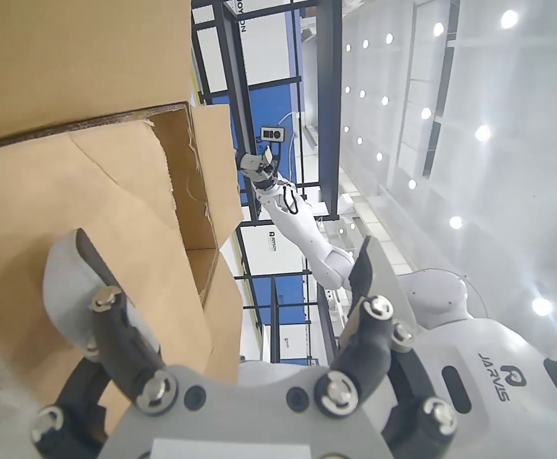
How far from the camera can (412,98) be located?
457.8 centimetres

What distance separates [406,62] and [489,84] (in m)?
1.53

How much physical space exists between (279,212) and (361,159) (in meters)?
5.85

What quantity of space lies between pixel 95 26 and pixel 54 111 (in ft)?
0.18

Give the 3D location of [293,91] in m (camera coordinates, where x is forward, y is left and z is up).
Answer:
(2.663, -0.164, 1.523)

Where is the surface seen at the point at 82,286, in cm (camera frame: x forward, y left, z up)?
(7.3, 6.6, -1.9)

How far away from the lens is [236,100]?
31.46 inches

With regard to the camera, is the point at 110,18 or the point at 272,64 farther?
the point at 272,64

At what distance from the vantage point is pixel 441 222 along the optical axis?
4.64 meters

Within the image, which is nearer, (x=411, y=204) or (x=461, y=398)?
(x=461, y=398)

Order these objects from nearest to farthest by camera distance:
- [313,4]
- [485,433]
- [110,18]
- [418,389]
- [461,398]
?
1. [418,389]
2. [110,18]
3. [485,433]
4. [461,398]
5. [313,4]

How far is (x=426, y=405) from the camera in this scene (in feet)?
0.22

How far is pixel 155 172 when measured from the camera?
18.0 centimetres

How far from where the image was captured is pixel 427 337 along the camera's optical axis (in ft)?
1.51

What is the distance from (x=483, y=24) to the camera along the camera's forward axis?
3.13 metres

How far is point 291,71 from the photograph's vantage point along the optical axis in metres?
2.55

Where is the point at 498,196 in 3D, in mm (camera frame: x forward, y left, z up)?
(3533, -3050, 461)

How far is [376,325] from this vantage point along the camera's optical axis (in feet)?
0.25

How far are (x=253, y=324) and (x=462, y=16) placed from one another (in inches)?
215.85

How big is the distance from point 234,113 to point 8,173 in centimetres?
85.8

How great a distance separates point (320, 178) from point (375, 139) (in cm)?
507.9

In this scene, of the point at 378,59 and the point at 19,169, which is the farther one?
the point at 378,59

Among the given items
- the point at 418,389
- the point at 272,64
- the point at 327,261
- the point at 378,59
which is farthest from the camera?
the point at 378,59
